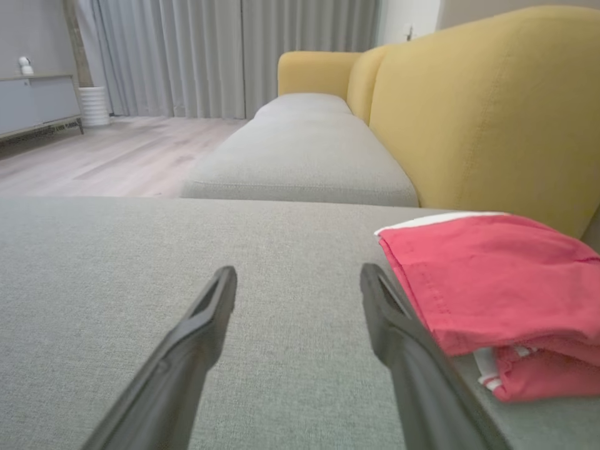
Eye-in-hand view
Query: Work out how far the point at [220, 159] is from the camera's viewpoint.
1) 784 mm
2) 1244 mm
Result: 1
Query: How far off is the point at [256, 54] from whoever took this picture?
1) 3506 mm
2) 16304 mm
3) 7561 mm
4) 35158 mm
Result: 1
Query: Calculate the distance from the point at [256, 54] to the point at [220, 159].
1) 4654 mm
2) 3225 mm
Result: 2
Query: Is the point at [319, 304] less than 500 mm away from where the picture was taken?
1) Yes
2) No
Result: 1
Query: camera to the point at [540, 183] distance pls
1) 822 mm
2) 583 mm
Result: 2
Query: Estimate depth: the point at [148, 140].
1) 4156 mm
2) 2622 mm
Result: 2
